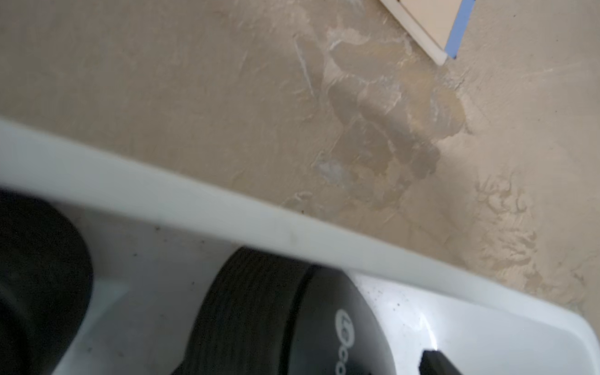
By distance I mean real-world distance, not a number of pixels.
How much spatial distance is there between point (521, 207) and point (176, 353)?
19.1 cm

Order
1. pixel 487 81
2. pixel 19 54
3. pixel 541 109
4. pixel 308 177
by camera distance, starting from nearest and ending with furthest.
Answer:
1. pixel 19 54
2. pixel 308 177
3. pixel 487 81
4. pixel 541 109

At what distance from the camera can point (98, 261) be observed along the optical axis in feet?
0.29

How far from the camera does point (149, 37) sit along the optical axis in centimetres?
9.2

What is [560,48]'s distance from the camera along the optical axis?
7.07 inches

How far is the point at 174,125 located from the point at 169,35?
0.02 metres

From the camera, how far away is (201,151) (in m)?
0.10

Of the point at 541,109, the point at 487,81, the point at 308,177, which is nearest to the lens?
the point at 308,177

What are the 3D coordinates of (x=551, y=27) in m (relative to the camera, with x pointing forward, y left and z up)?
(0.174, -0.150, 0.089)

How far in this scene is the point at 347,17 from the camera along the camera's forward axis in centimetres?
11.7

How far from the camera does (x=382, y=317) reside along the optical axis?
0.13 metres

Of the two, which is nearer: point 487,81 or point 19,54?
point 19,54

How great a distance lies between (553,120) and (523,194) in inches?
1.97

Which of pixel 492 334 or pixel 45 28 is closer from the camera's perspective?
pixel 45 28

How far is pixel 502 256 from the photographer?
17.0cm

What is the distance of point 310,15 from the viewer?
0.11 m

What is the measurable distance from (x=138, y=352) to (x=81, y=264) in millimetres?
31

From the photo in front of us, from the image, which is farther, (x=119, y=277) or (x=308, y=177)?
(x=308, y=177)

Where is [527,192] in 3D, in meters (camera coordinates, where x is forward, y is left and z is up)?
(0.176, -0.137, -0.003)

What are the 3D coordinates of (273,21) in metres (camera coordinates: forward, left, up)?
(0.106, 0.009, 0.053)

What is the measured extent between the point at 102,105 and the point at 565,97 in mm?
246

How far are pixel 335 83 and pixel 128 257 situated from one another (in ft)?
0.29

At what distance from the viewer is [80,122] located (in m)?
0.09
